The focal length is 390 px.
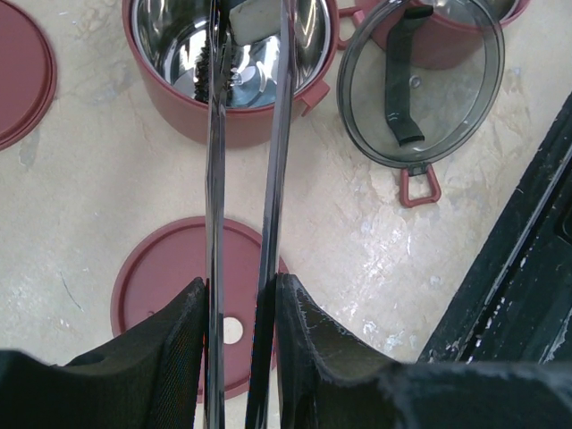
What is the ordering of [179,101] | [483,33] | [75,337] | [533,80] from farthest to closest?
[533,80] > [483,33] > [75,337] > [179,101]

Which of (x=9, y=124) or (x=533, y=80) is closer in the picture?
(x=9, y=124)

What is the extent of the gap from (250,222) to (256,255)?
0.029 metres

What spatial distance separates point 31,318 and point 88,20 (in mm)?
257

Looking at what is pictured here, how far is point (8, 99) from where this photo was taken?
0.296 metres

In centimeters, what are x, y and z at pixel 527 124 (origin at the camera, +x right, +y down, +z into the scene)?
(24.7, -9.2, 40.5)

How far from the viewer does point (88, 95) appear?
32.0cm

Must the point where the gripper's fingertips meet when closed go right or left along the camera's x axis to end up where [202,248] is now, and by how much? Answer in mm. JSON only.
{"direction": "left", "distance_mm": 55}

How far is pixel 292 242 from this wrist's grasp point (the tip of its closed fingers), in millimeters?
191

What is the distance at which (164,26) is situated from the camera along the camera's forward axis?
284 mm

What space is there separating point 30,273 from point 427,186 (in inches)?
13.83

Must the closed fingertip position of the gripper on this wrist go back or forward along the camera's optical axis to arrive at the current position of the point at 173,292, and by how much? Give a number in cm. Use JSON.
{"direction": "forward", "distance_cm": 16.1}

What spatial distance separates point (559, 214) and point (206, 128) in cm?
35.0

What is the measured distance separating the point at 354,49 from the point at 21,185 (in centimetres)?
28.5

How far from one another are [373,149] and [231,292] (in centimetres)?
17.3

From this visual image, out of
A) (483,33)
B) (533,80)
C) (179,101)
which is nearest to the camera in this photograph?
(179,101)

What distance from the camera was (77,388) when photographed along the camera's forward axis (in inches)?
1.45

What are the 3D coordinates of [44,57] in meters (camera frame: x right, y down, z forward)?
(-0.200, -0.130, 0.307)

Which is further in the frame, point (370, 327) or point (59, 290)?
point (370, 327)

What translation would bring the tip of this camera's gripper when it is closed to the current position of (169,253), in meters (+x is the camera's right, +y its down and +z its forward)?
(-0.081, 0.007, 0.163)

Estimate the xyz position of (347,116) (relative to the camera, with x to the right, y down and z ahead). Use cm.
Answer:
(4.9, -7.9, 31.6)

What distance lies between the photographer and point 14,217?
295 mm

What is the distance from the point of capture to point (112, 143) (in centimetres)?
31.9

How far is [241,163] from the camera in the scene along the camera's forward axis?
0.339 meters

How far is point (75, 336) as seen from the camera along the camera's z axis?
291 millimetres

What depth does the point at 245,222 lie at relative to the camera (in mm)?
331

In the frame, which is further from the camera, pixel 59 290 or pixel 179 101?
pixel 59 290
